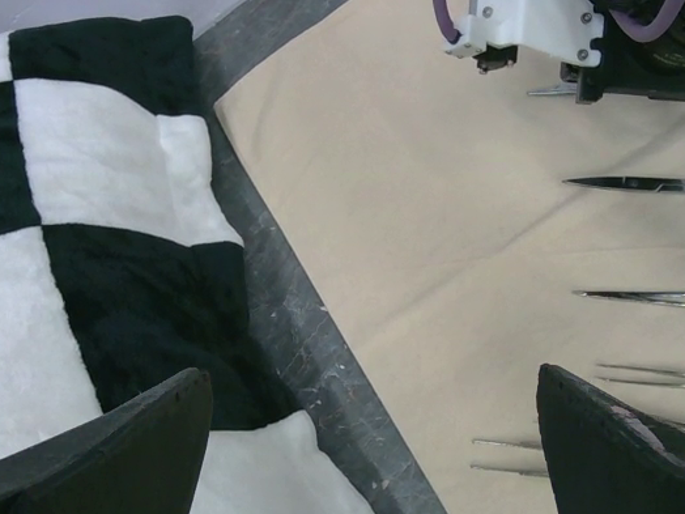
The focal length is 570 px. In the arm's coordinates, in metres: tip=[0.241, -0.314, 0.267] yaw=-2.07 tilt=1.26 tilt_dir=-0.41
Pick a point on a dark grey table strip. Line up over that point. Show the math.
Dark grey table strip: pixel (339, 374)
Spot straight below the gripper: (485, 466)
Gap right in the picture ≈ -0.104 m
Gap up in the picture ≈ 0.072 m
Picture right, in the arm's axes = (cos(yaw), sin(yaw)) = (cos(-2.07), sin(-2.07)) = (-0.479, -0.878)
Picture up, in the arm's axes = (-sin(yaw), cos(yaw)) = (0.878, -0.479)
Move = gap right · picture right + gap up · picture up = -0.104 · (-0.479, -0.878) + 0.072 · (0.878, -0.479) = (0.113, 0.057) m
New position = tip + move = (0.241, -0.314) + (0.113, 0.057) = (0.354, -0.257) m
Distance to move = √(0.113² + 0.057²) = 0.127 m
Already lined up (within 0.02 m)? 0.127 ≥ 0.02, so no
